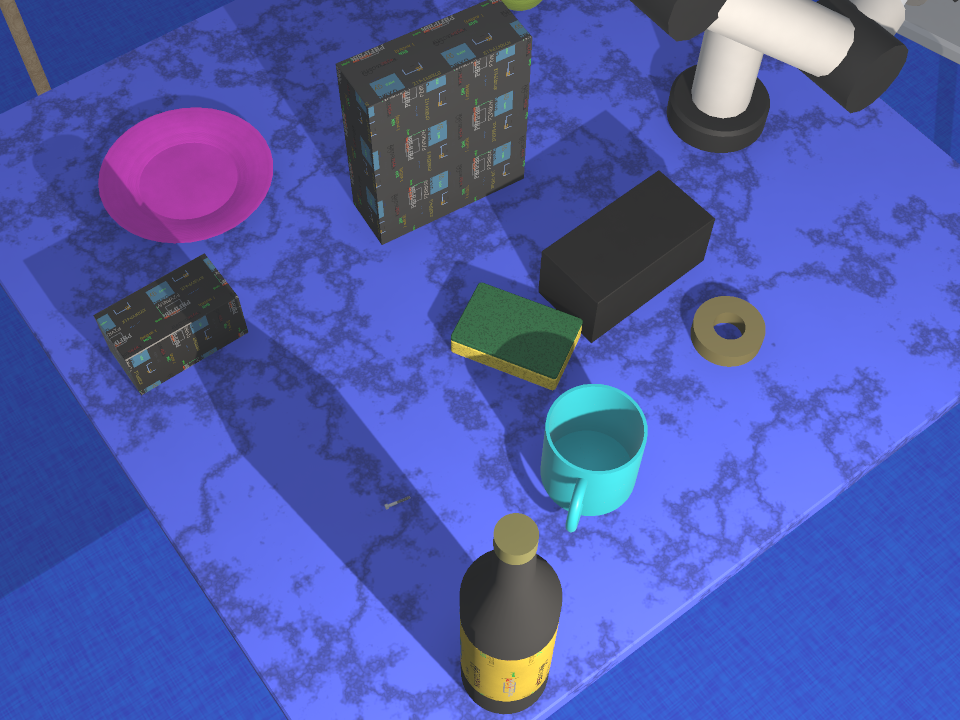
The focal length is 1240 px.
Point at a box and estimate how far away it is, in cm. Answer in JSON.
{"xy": [625, 254], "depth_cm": 121.0}
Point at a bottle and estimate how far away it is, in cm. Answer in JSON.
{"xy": [509, 619], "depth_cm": 87.8}
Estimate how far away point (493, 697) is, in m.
1.015
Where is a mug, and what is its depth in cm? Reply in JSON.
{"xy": [593, 444], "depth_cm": 118.1}
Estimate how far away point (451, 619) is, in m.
1.096
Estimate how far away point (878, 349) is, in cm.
124.3
